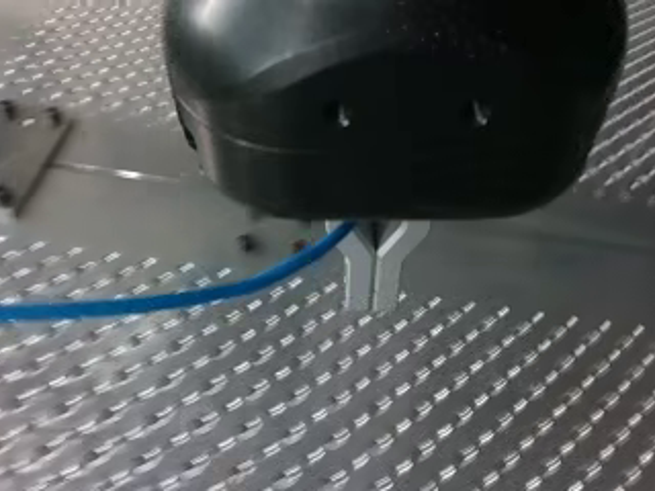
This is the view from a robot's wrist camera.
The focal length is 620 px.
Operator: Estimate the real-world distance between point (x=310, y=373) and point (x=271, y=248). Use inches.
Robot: approx. 3.4 in
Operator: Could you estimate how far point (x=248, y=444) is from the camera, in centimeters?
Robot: approx. 27.2 cm
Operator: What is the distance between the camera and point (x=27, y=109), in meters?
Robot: approx. 0.410 m
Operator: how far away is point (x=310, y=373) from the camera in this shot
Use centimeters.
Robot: approx. 30.3 cm
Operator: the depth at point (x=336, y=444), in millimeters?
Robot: approx. 278 mm
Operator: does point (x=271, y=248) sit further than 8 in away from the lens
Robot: yes
